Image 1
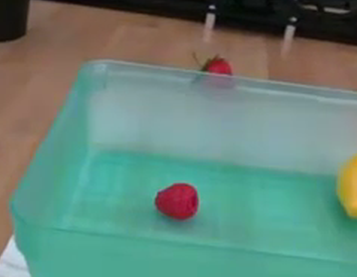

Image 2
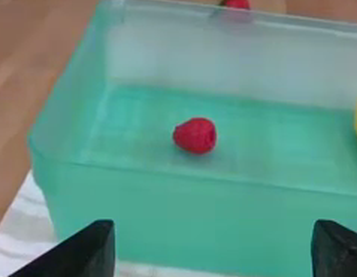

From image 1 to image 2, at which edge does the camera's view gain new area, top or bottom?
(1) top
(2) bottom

2

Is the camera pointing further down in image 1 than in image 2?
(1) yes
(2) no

2

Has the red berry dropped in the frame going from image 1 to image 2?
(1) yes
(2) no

2

